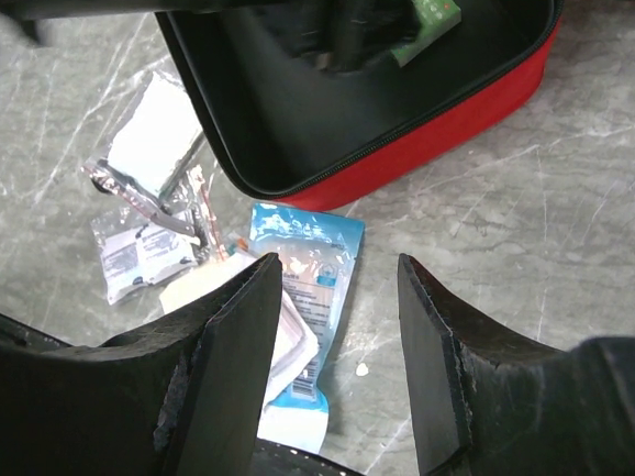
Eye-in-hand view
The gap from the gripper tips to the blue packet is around 19 cm.
